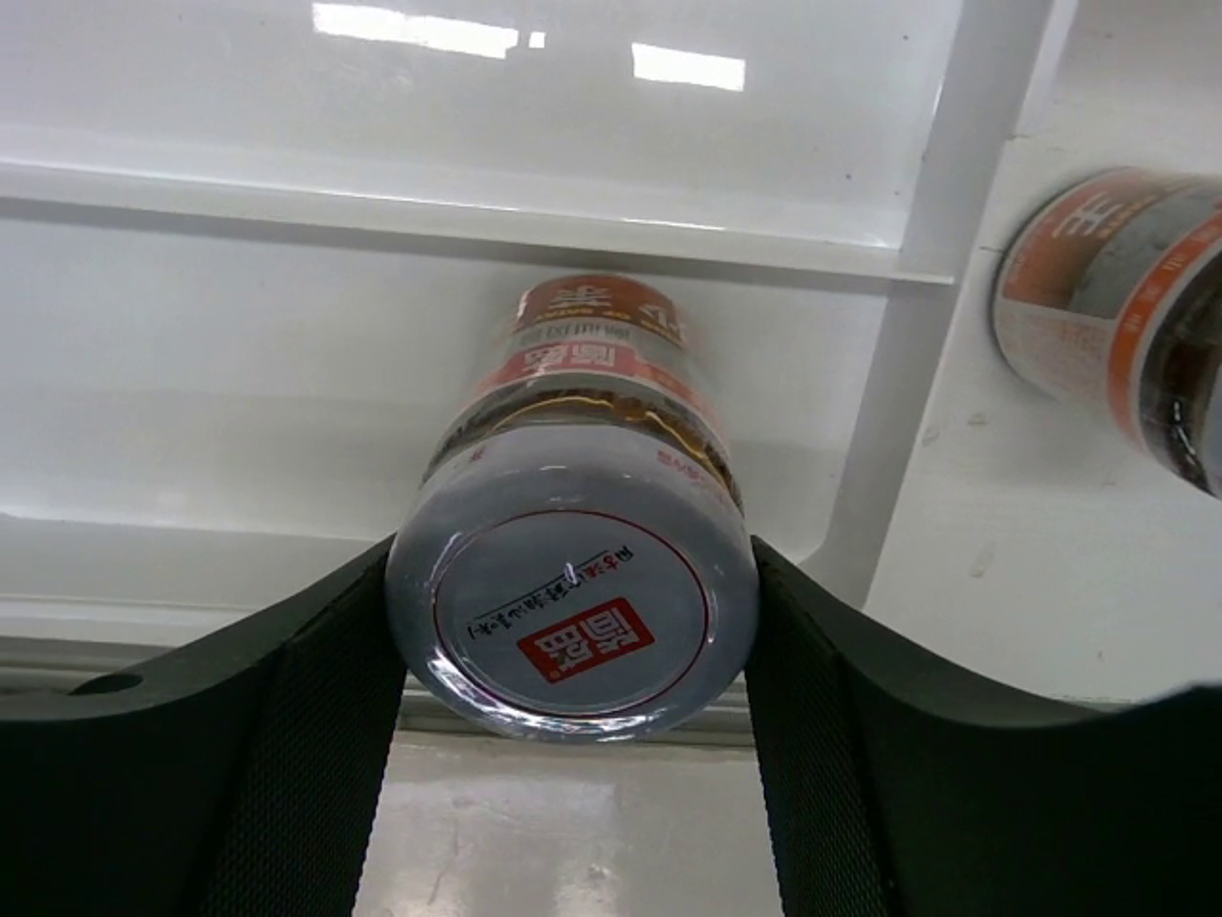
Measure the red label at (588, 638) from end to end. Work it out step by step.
Actual size ≈ 1.9 cm
Edge pixels: (531, 662), (639, 619)
Apparent size = √((639 - 531)² + (662 - 619)²) = 116 px
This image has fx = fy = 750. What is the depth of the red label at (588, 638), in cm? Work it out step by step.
Distance from the camera = focal length · actual size / apparent size = 750 · 1.9 / 116 = 12.3 cm
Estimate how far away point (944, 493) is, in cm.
23.5
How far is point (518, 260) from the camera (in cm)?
19.5
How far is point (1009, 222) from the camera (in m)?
0.199
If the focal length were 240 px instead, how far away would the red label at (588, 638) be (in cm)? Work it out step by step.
Distance from the camera = focal length · actual size / apparent size = 240 · 1.9 / 116 = 3.9 cm
